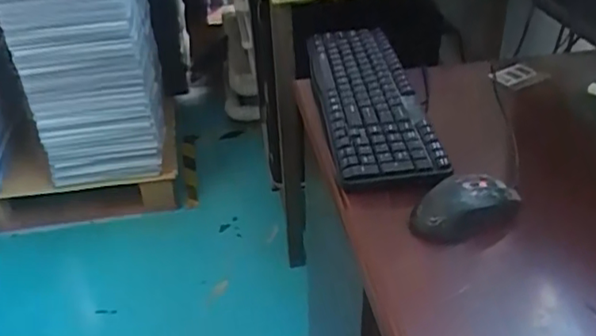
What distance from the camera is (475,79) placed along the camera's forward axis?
115.2 cm

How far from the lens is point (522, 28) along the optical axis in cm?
107.5

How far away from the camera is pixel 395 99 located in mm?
769

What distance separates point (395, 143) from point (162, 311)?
113.1 cm

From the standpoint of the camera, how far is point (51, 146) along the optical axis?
1476 mm

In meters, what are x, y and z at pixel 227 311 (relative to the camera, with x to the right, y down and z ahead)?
(-0.185, 0.376, 1.610)

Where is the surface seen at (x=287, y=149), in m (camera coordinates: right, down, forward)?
(-0.023, -0.040, 1.330)

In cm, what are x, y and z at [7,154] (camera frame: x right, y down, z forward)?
(-71.4, -3.2, 150.3)

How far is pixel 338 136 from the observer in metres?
0.71

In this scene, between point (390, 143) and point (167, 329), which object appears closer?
point (390, 143)

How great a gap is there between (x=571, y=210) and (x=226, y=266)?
1.10 meters

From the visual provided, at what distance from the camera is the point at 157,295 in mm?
1619

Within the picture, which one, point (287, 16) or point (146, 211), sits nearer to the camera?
point (287, 16)

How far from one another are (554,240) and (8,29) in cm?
123.7

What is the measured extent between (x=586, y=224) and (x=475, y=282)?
0.14 m

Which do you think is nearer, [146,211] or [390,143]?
[390,143]

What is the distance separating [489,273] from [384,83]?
32.0 cm

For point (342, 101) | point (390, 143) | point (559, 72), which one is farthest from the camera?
point (559, 72)

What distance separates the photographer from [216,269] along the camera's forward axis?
1.59 meters

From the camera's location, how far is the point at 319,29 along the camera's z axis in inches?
37.39

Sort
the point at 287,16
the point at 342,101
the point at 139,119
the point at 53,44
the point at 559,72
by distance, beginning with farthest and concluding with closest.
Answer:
the point at 139,119 → the point at 53,44 → the point at 287,16 → the point at 559,72 → the point at 342,101

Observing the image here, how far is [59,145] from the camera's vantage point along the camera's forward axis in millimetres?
1469

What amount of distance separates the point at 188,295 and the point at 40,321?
0.39 meters
